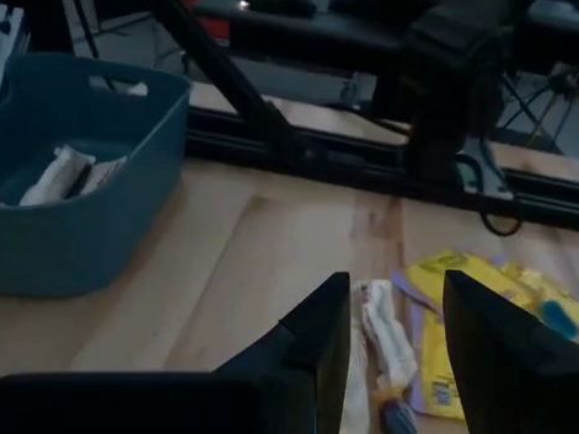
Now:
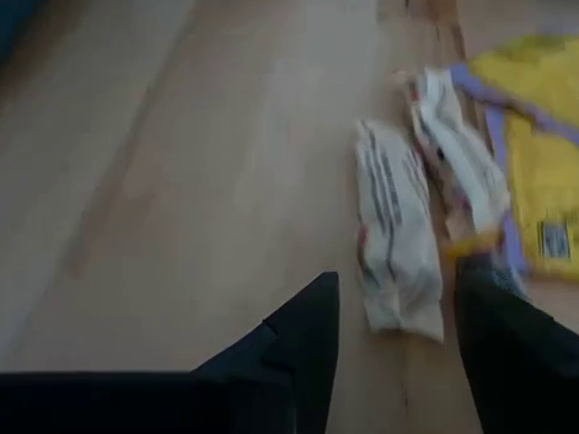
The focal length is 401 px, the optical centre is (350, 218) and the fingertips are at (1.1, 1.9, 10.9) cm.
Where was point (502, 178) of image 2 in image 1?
[412, 354]
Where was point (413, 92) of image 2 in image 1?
[364, 296]
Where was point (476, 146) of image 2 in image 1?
[398, 333]
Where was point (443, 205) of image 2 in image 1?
[377, 369]
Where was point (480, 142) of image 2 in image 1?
[401, 329]
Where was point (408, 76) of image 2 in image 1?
[362, 283]
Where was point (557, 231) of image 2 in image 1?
[443, 388]
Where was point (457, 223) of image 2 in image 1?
[383, 381]
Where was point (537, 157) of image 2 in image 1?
[438, 339]
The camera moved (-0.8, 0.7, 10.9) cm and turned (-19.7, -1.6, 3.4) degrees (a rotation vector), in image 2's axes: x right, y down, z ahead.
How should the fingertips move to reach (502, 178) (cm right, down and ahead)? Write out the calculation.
Same point in image 1: (412, 354)
Lens distortion: small
Corrected for the turn = (412, 354) rotated by (19.7, 1.6, -3.4) degrees = (424, 208)
Parallax in x = 424 - 502 = -78 px
Pixels from centre = 424 - 350 = 74 px
Depth = (focal length * move right - pixels from centre * move ahead) / parallax = (401 * (-0.8) - 74 * 10.9) / (-78) = (-320.8 - 806.6) / (-78) = -1127.4 / (-78) = 14.5 cm
Right of the camera = (x - centre x) * depth / focal length = (502 - 350) * 14.5 / 401 = 5.5 cm
Down from the camera = (y - centre y) * depth / focal length = (178 - 218) * 14.5 / 401 = -1.4 cm
Offset = (right, down, depth) - fingertips = (5.5, -1.4, 14.5) - (1.1, 1.9, 10.9) = (4.4, -3.3, 3.6) cm
If I closed now, would that point be between the fingertips? no
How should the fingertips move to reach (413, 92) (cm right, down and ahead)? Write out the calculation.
Same point in image 1: (364, 296)
Lens distortion: small
Corrected for the turn = (364, 296) rotated by (19.7, 1.6, -3.4) degrees = (376, 155)
Parallax in y = 155 - 92 = 63 px
Pixels from centre = 155 - 218 = -63 px
Depth = (focal length * move down - pixels from centre * move ahead) / parallax = (401 * 0.7 - (-63) * 10.9) / 63 = (280.7 - (-686.7)) / 63 = 967.4 / 63 = 15.4 cm
Right of the camera = (x - centre x) * depth / focal length = (413 - 350) * 15.4 / 401 = 2.4 cm
Down from the camera = (y - centre y) * depth / focal length = (92 - 218) * 15.4 / 401 = -4.8 cm
Offset = (right, down, depth) - fingertips = (2.4, -4.8, 15.4) - (1.1, 1.9, 10.9) = (1.3, -6.7, 4.5) cm
If I closed now, would that point be between the fingertips? no
